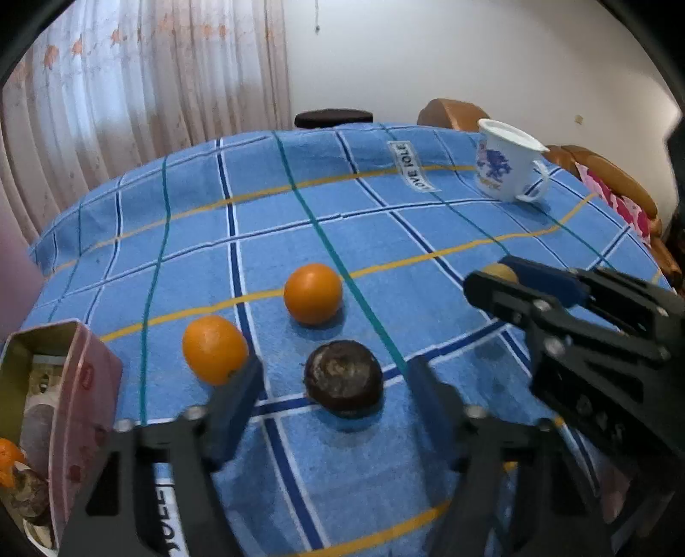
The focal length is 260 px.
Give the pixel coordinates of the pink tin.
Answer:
(81, 386)

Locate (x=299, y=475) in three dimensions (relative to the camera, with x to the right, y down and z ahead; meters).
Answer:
(-0.016, 0.084, 0.099)

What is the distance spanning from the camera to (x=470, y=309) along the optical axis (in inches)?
6.39

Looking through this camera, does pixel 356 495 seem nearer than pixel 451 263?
Yes

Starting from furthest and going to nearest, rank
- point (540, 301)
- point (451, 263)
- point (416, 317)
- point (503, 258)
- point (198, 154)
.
point (198, 154), point (451, 263), point (416, 317), point (503, 258), point (540, 301)

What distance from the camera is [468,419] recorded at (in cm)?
6.8

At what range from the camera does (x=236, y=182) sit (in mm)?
273

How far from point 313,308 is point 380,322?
0.142 ft

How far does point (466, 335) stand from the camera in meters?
0.149

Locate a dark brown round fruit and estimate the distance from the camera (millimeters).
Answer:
(343, 379), 113 millimeters

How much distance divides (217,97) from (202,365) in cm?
168.9

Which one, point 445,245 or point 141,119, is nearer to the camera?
point 445,245

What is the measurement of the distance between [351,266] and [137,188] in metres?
0.296

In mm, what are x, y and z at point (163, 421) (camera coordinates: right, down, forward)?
(-97, 73, 111)

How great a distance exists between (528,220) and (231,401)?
0.359 m

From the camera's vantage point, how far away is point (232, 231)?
0.233 meters

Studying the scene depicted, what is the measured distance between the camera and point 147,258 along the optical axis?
0.697 ft

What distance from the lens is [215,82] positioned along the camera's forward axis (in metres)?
1.045

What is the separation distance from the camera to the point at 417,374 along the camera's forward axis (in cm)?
10.0
